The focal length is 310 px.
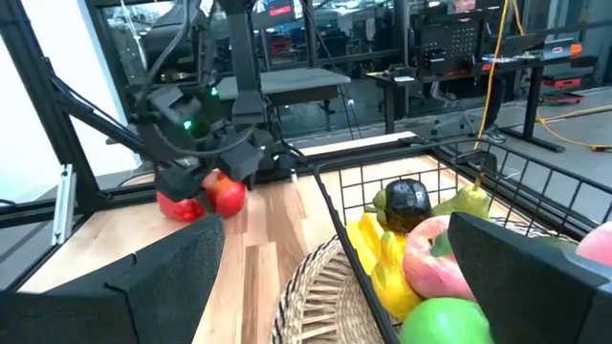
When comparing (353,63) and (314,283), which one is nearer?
(314,283)

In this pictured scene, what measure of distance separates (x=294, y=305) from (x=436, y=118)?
3.37 metres

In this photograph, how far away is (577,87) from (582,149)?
61.96 inches

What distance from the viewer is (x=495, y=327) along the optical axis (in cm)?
8.4

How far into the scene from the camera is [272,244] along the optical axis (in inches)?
17.83

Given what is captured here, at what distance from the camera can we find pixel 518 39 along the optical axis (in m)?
2.34

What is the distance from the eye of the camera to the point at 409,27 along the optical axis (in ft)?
10.94

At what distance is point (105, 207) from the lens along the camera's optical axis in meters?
0.62

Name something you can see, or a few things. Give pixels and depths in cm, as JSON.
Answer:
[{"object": "dark avocado", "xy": [407, 203], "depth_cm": 33.1}]

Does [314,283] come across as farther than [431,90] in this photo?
No

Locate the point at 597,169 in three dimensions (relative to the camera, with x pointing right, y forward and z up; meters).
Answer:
(1.979, 2.130, 0.013)

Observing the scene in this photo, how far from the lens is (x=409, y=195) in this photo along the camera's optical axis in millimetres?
334

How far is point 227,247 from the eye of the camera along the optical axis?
1.496 feet

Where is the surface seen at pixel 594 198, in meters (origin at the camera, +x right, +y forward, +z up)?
(1.672, 1.818, -0.159)

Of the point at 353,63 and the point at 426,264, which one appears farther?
the point at 353,63

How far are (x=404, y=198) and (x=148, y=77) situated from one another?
12.63 inches

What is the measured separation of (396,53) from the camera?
3476 mm

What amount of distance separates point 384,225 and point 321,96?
71.6 cm
